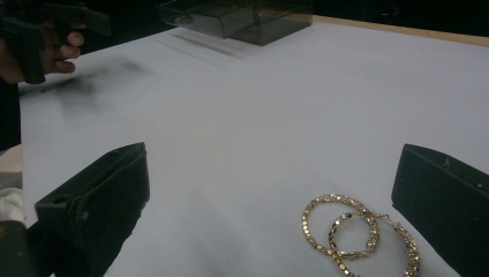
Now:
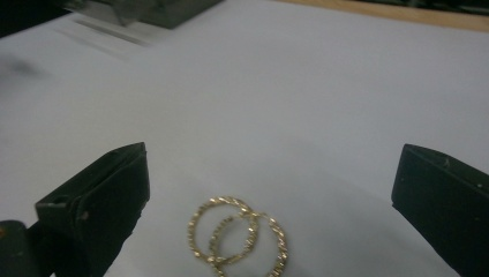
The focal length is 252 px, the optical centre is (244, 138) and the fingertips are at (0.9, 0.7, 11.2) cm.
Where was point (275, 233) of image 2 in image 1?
[400, 236]
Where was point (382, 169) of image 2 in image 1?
out of view
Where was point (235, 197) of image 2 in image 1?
[350, 197]
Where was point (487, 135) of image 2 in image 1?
out of view
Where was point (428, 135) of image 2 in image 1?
out of view
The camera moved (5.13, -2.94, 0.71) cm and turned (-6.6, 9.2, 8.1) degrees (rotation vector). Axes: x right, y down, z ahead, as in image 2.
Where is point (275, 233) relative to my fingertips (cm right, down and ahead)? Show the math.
In image 1: (400, 236)
Lens distortion: small
Without the rotation = (400, 236) rotated by (6.6, -9.2, -8.1) degrees = (354, 180)
Shift in x = 354 - 275 = 79 px
Pixels from centre = 354 - 244 = 110 px
Depth = (focal length · move right - pixels from centre · move ahead) / shift = (252 · 5.13 - 110 · 0.71) / 79 = (1292.76 - 78.1) / 79 = 1214.66 / 79 = 15.4 cm
Right of the camera = (x - centre x) · depth / focal length = (275 - 244) · 15.4 / 252 = 1.9 cm
Down from the camera = (y - centre y) · depth / focal length = (233 - 138) · 15.4 / 252 = 5.8 cm
From the fingertips = (right, down, depth) - fingertips = (1.9, 5.8, 15.4) - (0.9, 0.7, 11.2) = (1.0, 5.1, 4.2) cm
Between the fingers? no
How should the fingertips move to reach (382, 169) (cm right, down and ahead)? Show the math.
In image 1: out of view, so can't triangulate
Depth by eye ≈ 17.4 cm
Right of the camera = (x - centre x) · depth / focal length = (382 - 244) · 17.4 / 252 = 9.5 cm
Down from the camera = (y - centre y) · depth / focal length = (169 - 138) · 17.4 / 252 = 2.1 cm
From the fingertips = (right, down, depth) - fingertips = (9.5, 2.1, 17.4) - (0.9, 0.7, 11.2) = (8.6, 1.4, 6.2) cm
Between the fingers? no
